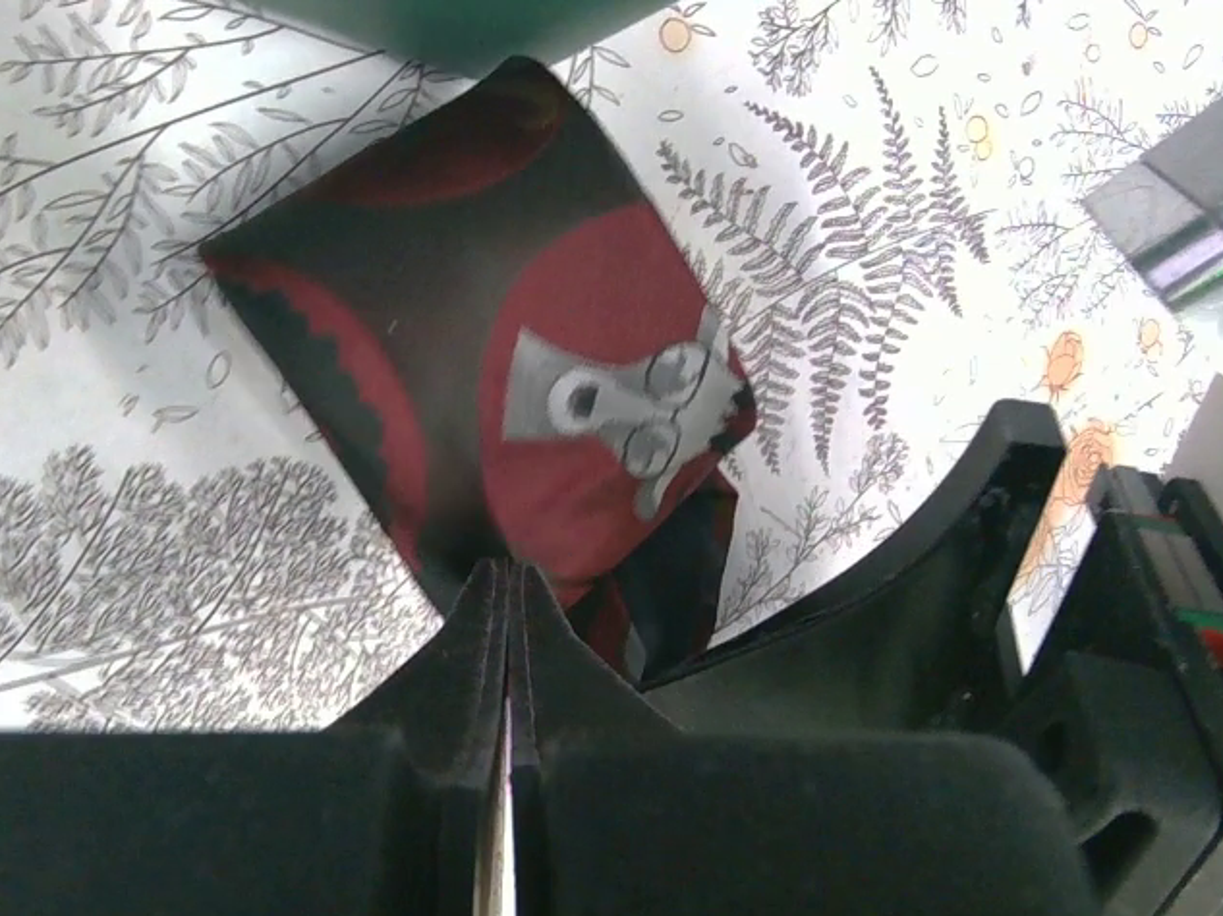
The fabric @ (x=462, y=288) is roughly 0.068 meters across.
